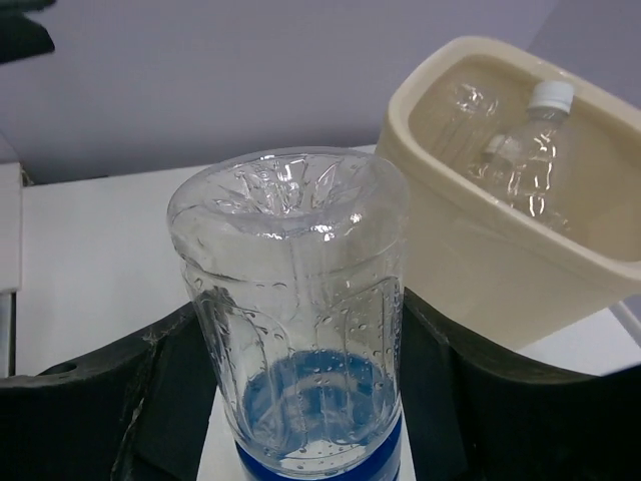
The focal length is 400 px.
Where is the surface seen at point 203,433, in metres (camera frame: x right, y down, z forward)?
(-0.036, 0.057, 0.119)

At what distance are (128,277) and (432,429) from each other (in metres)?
0.414

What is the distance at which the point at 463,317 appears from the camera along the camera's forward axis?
1.029ft

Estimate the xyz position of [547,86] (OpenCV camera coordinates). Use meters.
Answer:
(0.186, -0.130, 0.324)

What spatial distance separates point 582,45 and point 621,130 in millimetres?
330

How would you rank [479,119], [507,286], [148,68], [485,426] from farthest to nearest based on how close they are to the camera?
[148,68]
[479,119]
[507,286]
[485,426]

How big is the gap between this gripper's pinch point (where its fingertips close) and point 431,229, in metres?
0.150

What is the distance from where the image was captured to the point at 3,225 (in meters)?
0.435

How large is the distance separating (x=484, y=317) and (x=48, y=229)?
0.465m

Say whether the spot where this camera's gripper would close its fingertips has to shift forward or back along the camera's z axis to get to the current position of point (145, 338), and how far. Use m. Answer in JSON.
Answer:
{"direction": "back", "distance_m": 0.054}

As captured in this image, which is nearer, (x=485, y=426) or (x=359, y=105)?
(x=485, y=426)

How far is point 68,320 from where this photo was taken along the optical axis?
39.4cm

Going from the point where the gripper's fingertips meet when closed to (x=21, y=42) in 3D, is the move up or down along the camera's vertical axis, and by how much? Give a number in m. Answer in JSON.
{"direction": "up", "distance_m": 0.122}

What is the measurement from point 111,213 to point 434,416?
18.94 inches

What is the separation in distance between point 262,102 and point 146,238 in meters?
0.234

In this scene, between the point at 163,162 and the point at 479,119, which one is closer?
the point at 479,119

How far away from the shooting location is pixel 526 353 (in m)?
0.486

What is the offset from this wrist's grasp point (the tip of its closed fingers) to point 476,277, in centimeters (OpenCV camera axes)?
(11.2, 0.4, 12.6)

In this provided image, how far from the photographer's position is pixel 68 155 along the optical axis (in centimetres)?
49.5

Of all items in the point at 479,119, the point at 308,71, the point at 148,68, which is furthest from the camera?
the point at 308,71

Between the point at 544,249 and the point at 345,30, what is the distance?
0.389 metres

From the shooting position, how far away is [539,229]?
22.4 cm

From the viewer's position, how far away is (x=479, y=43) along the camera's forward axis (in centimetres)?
34.3

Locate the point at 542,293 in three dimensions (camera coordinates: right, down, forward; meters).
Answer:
(0.143, 0.032, 0.255)

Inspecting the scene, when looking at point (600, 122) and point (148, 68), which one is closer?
point (600, 122)

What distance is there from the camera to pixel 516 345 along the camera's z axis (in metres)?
0.318

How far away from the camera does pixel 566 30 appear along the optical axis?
1.909ft
